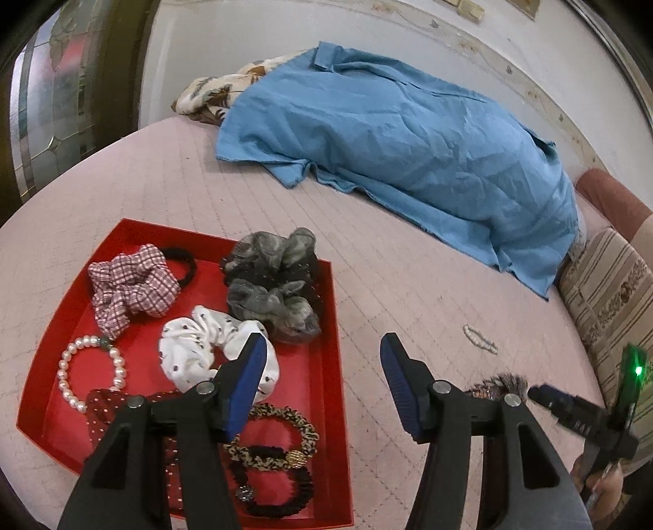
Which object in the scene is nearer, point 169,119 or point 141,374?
point 141,374

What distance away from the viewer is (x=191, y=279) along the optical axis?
212mm

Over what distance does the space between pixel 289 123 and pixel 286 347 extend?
1.403 feet

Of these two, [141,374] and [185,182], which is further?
[185,182]

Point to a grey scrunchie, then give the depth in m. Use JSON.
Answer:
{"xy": [274, 285], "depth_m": 0.197}

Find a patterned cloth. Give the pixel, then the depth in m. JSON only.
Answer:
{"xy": [212, 94], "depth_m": 0.445}

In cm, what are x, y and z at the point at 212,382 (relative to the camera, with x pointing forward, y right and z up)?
(8.0, -4.1, -4.0)

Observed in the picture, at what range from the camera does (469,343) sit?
29.1 cm

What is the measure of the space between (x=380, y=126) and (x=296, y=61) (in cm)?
35.1

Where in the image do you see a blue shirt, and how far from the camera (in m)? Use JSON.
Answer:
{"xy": [408, 135], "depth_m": 0.437}

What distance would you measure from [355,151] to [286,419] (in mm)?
454

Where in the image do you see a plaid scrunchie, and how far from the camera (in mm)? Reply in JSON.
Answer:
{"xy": [131, 290], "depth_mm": 152}

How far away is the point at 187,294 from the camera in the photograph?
20.5 cm

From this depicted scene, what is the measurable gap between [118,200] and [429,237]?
54.2 centimetres

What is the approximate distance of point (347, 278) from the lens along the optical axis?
30.2 centimetres

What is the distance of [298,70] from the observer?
0.496 m

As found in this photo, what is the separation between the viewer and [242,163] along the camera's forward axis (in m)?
0.422

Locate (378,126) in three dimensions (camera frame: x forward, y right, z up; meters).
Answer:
(0.435, 0.110, 0.297)

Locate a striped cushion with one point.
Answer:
(612, 294)

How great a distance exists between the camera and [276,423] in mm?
156

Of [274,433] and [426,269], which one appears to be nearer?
[274,433]

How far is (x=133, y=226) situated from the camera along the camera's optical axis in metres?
0.202

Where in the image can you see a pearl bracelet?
[69,375]
